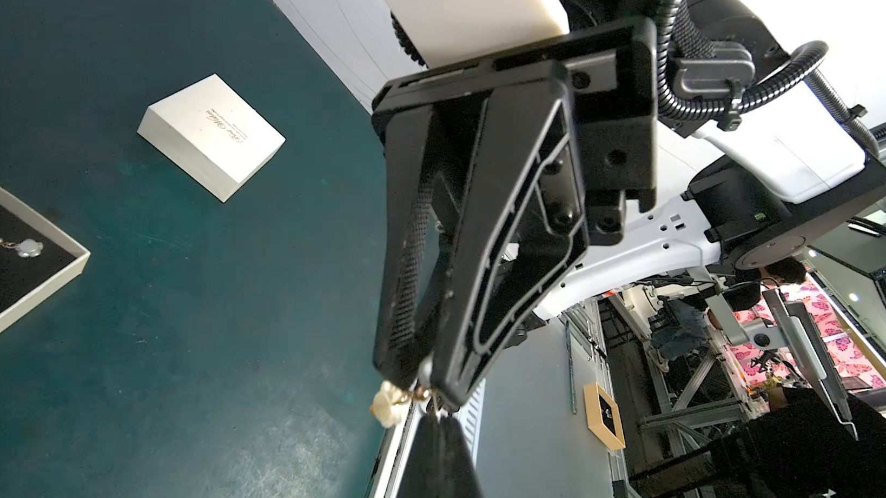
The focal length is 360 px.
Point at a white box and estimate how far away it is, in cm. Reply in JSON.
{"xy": [203, 127], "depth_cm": 34.3}
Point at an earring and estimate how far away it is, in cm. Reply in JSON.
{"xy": [27, 249], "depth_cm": 22.6}
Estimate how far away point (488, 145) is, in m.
0.10
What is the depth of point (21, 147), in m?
0.26
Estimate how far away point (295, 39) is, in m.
0.57
